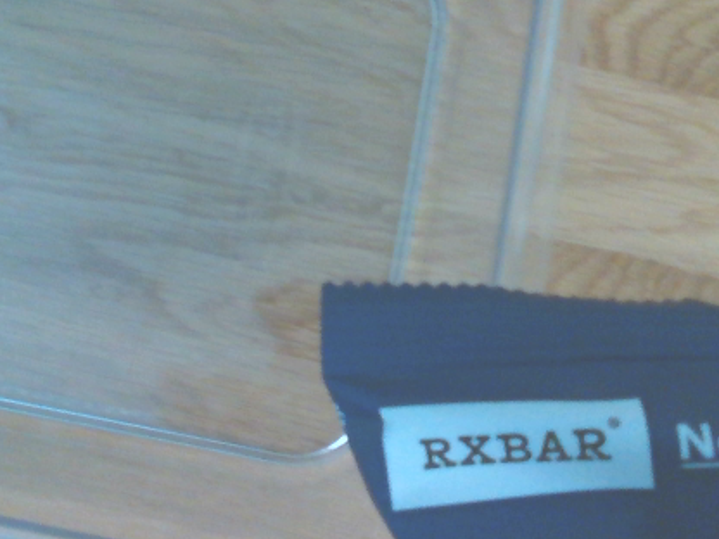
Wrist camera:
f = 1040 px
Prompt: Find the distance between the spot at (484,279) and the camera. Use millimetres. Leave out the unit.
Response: 295

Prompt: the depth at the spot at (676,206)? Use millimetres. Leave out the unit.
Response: 297

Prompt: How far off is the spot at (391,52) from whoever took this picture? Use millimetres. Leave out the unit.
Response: 293

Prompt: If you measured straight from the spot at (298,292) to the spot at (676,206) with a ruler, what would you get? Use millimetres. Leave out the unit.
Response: 109

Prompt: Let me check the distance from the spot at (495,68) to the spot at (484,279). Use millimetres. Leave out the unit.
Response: 60

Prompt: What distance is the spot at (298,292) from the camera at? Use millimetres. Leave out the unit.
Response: 289

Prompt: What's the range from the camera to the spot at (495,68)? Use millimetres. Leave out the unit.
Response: 296

